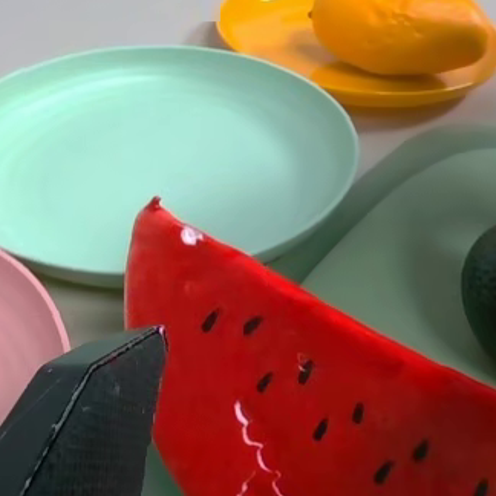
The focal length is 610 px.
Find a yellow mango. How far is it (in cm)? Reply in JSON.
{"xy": [385, 23], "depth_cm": 35.0}
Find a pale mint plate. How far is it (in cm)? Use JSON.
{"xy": [48, 164], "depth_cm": 28.8}
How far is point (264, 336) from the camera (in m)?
0.143
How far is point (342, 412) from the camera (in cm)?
13.6
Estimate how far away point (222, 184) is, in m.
0.290
